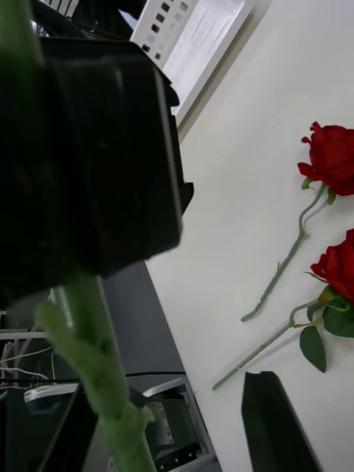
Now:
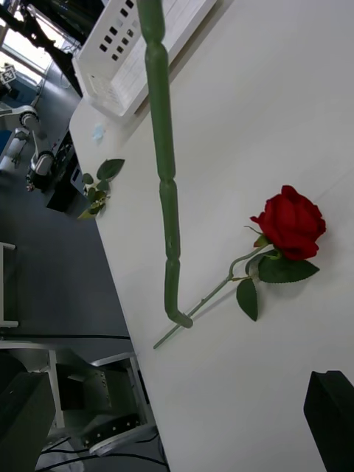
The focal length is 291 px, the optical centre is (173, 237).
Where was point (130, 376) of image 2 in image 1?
[186, 400]
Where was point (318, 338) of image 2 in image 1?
out of view
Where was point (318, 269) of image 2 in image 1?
out of view
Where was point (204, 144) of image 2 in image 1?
[248, 173]
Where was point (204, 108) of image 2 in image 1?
[244, 132]
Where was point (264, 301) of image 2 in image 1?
[332, 351]
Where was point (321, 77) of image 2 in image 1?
out of view
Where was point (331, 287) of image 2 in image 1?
out of view
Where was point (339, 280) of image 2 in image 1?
out of view
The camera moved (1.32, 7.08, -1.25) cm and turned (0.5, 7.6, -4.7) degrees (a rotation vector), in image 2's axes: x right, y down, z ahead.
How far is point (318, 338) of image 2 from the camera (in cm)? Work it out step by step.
Same point in image 1: out of view, so can't triangulate
Depth by eye: about 32.4 cm
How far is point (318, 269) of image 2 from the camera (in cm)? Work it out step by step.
Same point in image 1: out of view, so can't triangulate
Depth by eye: about 34.1 cm
